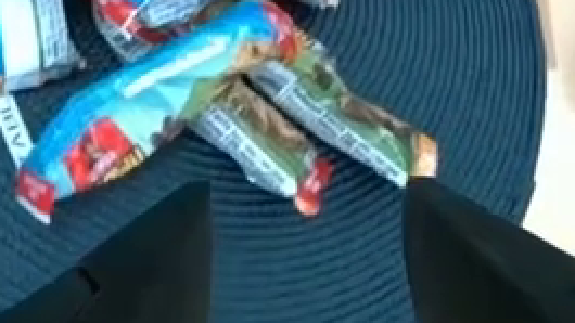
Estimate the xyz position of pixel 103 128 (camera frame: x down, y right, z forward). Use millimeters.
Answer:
(-13, -70, 264)

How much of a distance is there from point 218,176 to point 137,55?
63mm

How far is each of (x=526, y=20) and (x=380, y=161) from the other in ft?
0.498

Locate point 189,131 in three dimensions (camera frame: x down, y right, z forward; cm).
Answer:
(-1.4, -4.3, 30.6)

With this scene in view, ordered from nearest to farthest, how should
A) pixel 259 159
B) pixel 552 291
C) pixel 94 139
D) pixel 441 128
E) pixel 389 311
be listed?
pixel 552 291 < pixel 94 139 < pixel 259 159 < pixel 389 311 < pixel 441 128

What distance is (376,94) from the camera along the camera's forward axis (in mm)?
349

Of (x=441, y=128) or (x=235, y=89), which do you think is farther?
(x=441, y=128)

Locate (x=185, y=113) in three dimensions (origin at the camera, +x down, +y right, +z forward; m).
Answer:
(-0.019, -0.041, 0.276)

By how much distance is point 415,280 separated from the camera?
0.103m

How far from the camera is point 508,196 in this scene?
366mm

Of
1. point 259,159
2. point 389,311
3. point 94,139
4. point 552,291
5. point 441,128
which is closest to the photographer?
point 552,291

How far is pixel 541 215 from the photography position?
0.373 m

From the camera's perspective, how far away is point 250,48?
0.277m

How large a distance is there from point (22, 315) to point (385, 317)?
27.2 centimetres

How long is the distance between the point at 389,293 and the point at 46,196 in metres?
0.158

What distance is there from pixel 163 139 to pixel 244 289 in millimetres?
73

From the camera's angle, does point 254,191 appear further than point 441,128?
No

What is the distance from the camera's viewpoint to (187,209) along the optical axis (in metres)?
0.093

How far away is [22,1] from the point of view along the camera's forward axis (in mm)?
267

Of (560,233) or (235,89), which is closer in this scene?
(235,89)

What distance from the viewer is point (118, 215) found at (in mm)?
287

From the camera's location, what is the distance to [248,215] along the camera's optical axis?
30.9cm

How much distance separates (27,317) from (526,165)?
1.130 feet
